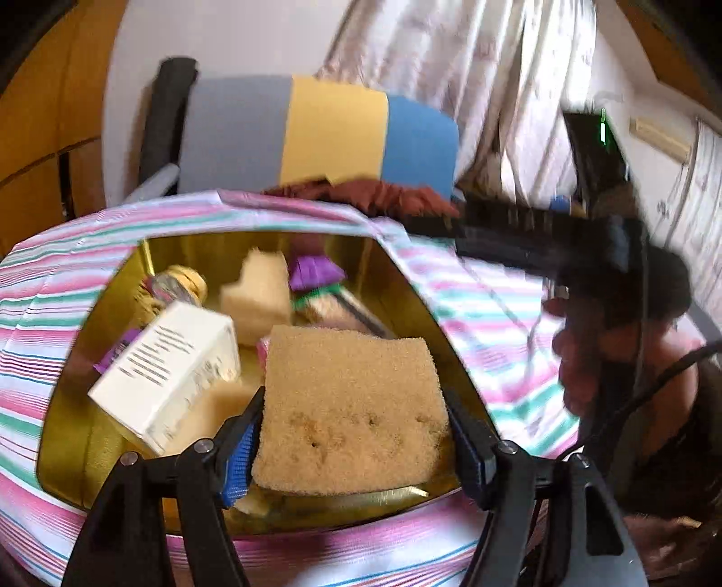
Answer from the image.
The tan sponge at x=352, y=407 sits 3.7 inches from the camera.
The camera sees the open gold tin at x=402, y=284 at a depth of 9.9 inches.
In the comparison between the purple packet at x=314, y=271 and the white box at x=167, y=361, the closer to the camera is the white box.
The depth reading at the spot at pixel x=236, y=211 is 15.9 inches.
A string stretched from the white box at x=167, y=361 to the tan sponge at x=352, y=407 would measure 4.3 inches.
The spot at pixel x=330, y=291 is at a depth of 10.5 inches.
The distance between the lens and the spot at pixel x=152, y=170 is 28.7 inches.
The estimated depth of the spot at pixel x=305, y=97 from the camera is 29.3 inches.
